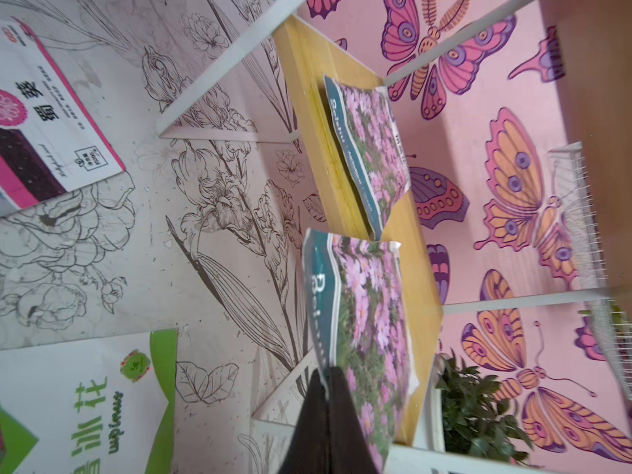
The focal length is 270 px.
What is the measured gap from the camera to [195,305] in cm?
25.4

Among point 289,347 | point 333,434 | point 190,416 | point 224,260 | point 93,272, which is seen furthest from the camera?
point 289,347

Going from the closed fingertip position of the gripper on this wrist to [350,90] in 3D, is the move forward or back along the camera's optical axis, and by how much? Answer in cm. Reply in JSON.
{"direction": "forward", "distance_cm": 10.1}

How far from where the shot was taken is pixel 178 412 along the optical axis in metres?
0.226

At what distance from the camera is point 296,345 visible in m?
0.351

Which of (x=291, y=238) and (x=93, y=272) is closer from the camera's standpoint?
(x=93, y=272)

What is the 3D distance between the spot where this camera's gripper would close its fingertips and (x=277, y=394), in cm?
25.1

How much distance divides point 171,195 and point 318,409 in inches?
9.45

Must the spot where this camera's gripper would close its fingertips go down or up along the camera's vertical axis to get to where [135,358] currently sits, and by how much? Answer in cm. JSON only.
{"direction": "down", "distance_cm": 3.6}

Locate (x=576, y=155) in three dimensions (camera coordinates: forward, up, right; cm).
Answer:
(38.2, 11.5, 39.2)

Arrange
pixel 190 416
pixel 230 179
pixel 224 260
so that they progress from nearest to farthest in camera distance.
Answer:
pixel 190 416, pixel 224 260, pixel 230 179

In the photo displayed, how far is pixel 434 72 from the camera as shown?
456 mm

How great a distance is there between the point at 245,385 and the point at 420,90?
1.672 feet

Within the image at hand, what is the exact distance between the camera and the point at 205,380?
0.249 meters

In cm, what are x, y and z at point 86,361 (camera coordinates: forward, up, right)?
(18.6, -7.8, -15.3)

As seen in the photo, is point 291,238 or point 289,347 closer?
point 289,347

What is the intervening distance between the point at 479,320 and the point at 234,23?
633 mm

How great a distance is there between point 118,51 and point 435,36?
462 millimetres

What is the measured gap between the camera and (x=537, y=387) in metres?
0.496

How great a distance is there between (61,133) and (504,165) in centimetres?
55.9

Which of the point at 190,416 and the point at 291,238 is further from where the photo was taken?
the point at 291,238

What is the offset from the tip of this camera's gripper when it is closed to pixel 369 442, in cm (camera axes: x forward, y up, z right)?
(1.0, -2.7, 1.7)

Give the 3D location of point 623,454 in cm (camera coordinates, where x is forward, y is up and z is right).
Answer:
(45.1, -35.4, 53.9)

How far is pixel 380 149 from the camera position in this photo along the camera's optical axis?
241 millimetres

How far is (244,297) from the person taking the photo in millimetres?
299

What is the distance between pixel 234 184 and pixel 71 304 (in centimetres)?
18.0

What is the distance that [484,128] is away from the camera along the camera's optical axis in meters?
0.440
